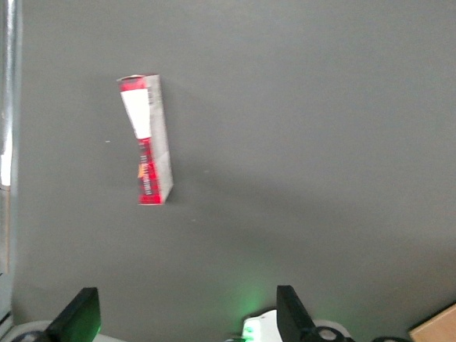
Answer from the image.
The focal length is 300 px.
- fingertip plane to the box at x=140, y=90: 32.8 cm
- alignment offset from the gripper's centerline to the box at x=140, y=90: left 8.9 cm and up 15.5 cm
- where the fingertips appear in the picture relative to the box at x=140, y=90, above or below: below
